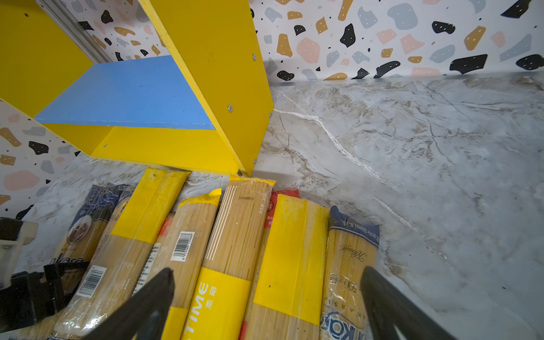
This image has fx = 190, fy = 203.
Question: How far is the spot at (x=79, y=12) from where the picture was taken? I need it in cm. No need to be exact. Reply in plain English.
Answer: From the viewpoint of this photo, the spot at (x=79, y=12) is 56 cm away.

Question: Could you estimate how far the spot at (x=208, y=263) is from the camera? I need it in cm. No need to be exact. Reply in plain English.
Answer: The depth of the spot at (x=208, y=263) is 26 cm.

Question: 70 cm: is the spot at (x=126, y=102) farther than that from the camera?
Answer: No.

